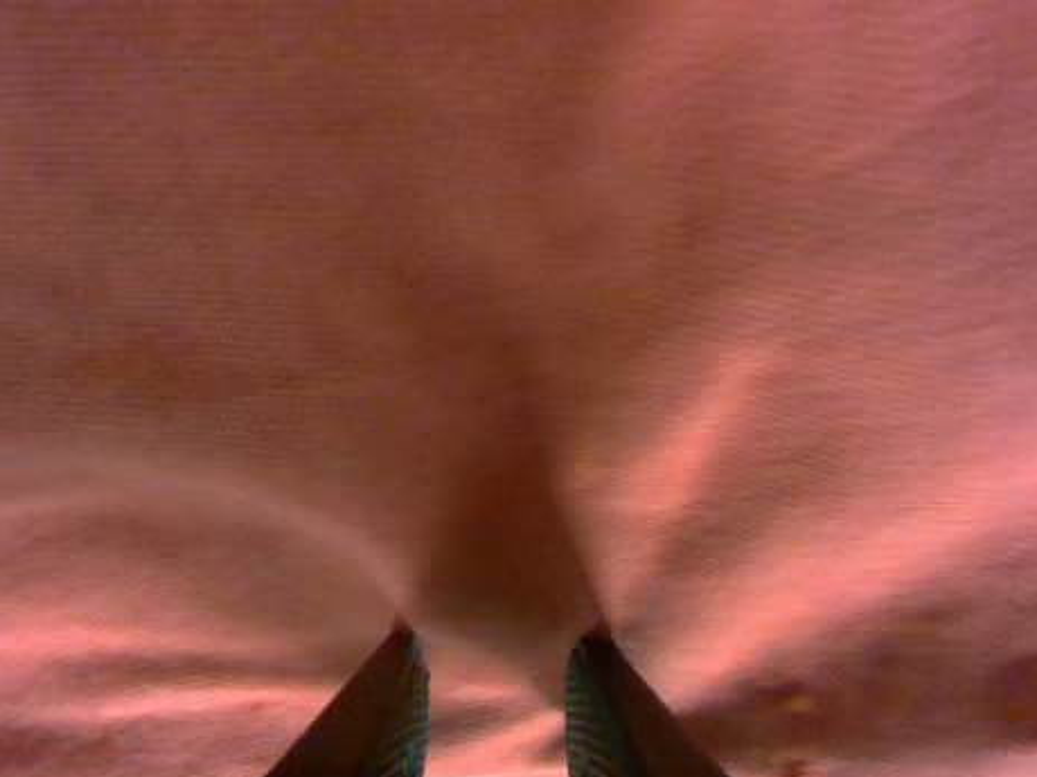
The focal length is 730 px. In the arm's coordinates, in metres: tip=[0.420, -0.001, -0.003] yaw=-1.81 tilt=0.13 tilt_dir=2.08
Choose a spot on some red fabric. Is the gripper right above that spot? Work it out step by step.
Red fabric: pixel (670, 228)
Going straight down, the gripper lands at: (494, 669)
Gap right in the image ≈ 0.016 m
Gap up in the image ≈ 0.058 m
Image right, in the arm's axes = (cos(yaw), sin(yaw)) = (cos(-1.81), sin(-1.81)) = (-0.237, -0.972)
Image up, in the arm's axes = (-sin(yaw), cos(yaw)) = (0.972, -0.237)
Move = gap right × image right + gap up × image up = 0.016 × (-0.237, -0.972) + 0.058 × (0.972, -0.237) = (0.053, -0.029) m
New position = tip + move = (0.420, -0.001) + (0.053, -0.029) = (0.473, -0.030) m
Distance to move = √(0.053² + (-0.029)²) = 0.060 m
Lined up (within 0.02 m)? 0.060 ≥ 0.02, so no
